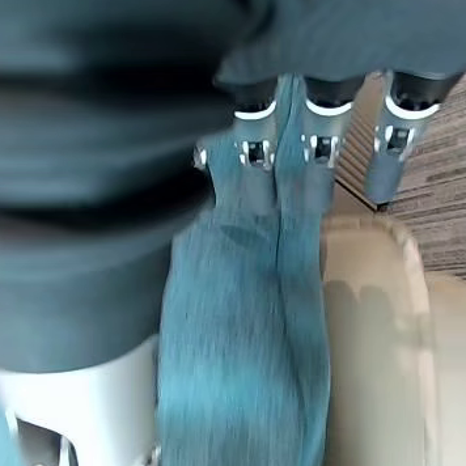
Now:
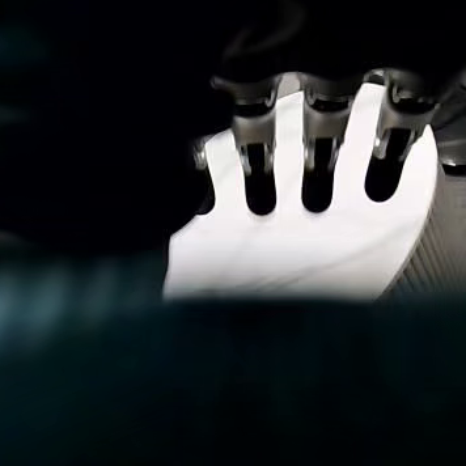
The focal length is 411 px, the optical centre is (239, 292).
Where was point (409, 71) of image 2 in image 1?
on the gripper
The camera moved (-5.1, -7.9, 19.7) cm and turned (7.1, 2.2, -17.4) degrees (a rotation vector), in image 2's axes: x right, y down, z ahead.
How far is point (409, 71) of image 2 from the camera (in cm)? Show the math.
Match in image 1: it moves with the camera, so can't triangulate
Depth by eye ~ 5.3 cm
